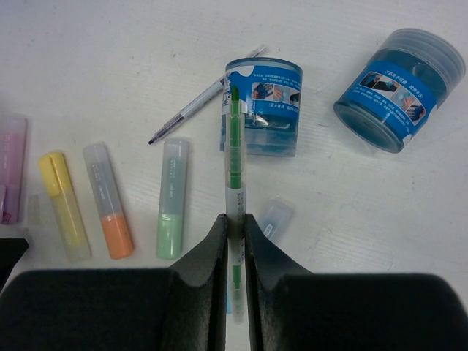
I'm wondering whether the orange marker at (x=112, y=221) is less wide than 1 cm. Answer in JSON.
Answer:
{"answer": false}
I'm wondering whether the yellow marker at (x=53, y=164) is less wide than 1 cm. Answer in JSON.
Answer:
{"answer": false}
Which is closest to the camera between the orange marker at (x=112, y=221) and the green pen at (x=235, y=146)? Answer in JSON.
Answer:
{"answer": "green pen"}
